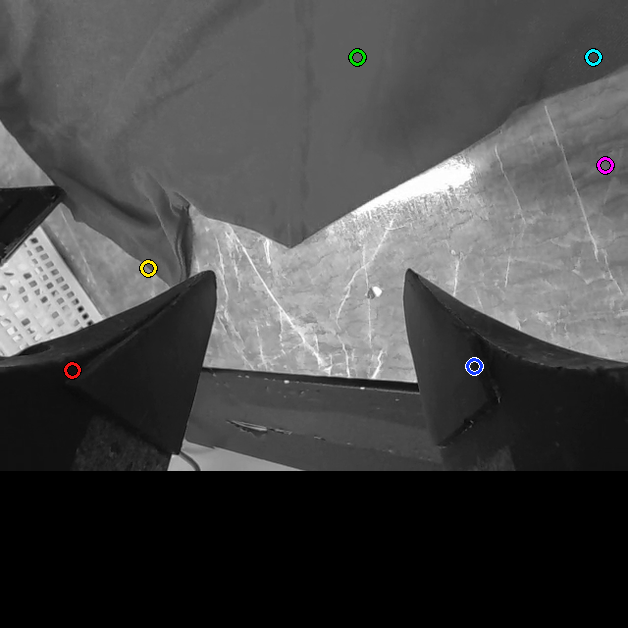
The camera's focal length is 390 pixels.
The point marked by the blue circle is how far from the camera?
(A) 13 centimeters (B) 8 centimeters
(B) 8 centimeters
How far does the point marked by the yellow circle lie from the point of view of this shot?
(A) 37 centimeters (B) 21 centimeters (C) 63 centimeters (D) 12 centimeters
(A) 37 centimeters
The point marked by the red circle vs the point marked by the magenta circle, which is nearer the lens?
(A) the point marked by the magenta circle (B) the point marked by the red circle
(B) the point marked by the red circle
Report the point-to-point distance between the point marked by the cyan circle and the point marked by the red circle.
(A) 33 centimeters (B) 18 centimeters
(B) 18 centimeters
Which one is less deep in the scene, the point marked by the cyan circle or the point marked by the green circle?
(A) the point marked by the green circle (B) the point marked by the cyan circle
(B) the point marked by the cyan circle
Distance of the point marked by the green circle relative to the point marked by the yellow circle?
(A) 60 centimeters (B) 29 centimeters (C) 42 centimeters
(B) 29 centimeters
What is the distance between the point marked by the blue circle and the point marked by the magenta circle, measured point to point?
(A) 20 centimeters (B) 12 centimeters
(B) 12 centimeters
